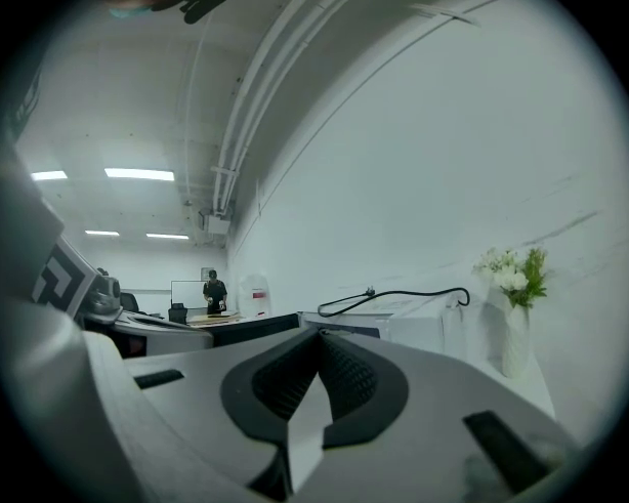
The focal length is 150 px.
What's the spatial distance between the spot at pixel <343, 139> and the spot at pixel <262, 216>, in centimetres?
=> 146.1 centimetres.
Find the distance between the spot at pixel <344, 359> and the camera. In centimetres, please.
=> 7.5 centimetres.
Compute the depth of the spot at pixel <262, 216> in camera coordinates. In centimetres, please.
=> 196.8 centimetres.
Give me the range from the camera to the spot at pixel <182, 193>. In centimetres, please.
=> 308.7 centimetres.
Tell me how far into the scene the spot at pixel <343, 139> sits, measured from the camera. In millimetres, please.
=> 805 millimetres.
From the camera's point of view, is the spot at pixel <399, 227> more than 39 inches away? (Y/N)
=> N.
